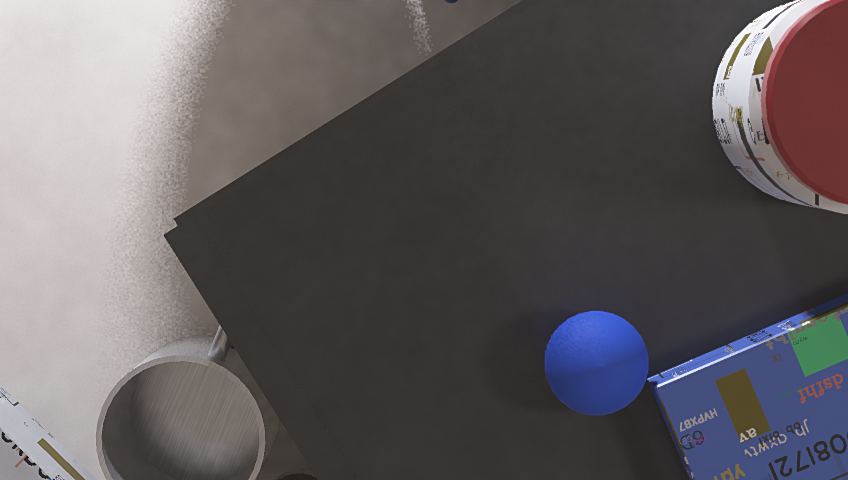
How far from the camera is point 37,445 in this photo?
1.131 m

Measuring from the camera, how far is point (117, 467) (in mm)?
1093

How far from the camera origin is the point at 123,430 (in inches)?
44.91

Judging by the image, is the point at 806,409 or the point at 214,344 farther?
the point at 214,344

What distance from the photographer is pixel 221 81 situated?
3.810ft

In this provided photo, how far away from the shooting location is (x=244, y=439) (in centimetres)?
116.8

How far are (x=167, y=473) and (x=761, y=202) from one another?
0.433m

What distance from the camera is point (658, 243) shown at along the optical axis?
879 mm

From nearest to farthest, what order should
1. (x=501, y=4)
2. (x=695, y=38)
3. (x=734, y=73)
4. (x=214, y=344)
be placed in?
1. (x=734, y=73)
2. (x=695, y=38)
3. (x=214, y=344)
4. (x=501, y=4)

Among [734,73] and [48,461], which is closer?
[734,73]

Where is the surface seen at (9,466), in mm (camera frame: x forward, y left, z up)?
(1103, 218, -119)

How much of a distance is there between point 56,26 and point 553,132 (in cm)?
39.0

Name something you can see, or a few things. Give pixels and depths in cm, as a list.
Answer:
- ball (596, 363): 83.9 cm

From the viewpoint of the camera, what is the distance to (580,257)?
880mm

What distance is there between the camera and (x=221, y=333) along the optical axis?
1.078 metres

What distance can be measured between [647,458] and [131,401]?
383mm

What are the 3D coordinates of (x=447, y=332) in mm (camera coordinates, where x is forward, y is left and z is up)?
(882, -10, -39)

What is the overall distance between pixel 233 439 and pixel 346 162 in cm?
33.2
